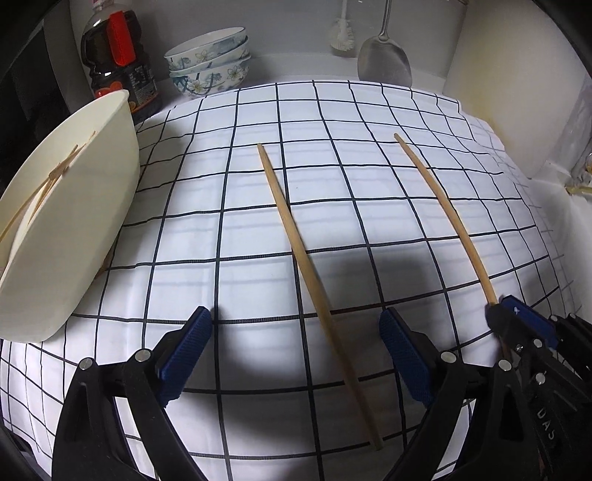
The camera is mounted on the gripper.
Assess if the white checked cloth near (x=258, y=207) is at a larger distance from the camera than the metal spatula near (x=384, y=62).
no
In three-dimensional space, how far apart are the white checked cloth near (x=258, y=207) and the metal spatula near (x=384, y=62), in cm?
29 cm
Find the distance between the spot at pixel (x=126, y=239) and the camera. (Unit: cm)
14 cm
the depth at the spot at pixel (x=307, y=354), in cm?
11 cm
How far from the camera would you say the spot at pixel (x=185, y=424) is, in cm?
8 cm
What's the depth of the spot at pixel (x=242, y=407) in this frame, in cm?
9 cm
